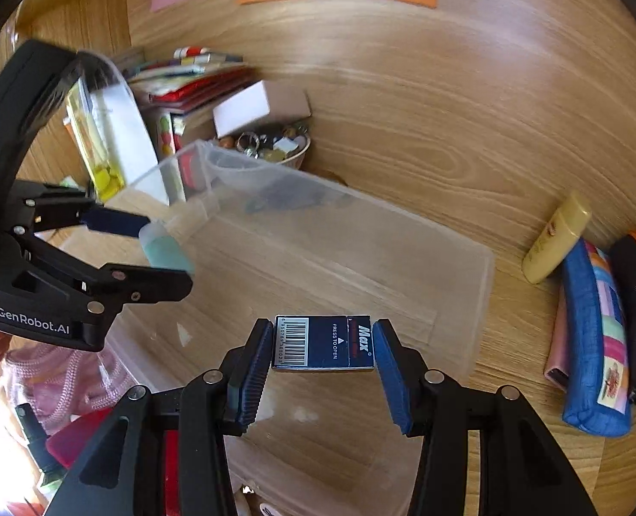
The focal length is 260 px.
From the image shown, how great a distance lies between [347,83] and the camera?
0.712ft

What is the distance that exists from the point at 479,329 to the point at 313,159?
0.838 ft

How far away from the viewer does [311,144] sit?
28.3 cm

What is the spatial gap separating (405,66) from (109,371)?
1.081 feet

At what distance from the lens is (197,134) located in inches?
9.13

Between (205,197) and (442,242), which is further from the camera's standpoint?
(205,197)

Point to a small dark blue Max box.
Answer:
(323,342)

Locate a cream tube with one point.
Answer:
(554,240)

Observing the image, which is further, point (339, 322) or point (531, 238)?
point (531, 238)

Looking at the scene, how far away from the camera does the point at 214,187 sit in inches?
9.79

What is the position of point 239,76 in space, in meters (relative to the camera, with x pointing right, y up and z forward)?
(-0.086, 0.198, 0.232)

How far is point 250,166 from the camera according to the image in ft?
0.640

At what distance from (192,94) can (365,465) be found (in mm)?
321

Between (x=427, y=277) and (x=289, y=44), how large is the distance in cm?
26.0

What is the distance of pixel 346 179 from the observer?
294 millimetres

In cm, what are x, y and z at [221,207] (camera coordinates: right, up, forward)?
(-9.9, 5.2, 25.8)

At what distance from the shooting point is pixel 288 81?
0.240 metres

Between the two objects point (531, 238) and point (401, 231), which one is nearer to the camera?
point (401, 231)

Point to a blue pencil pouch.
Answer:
[593, 345]

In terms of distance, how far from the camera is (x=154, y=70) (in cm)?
20.9
